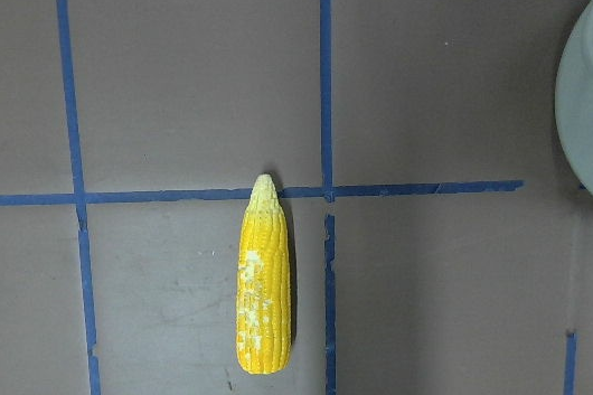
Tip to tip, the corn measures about 18.1 centimetres.
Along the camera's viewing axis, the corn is 46.4 centimetres out.
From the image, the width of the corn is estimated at 4.7 centimetres.
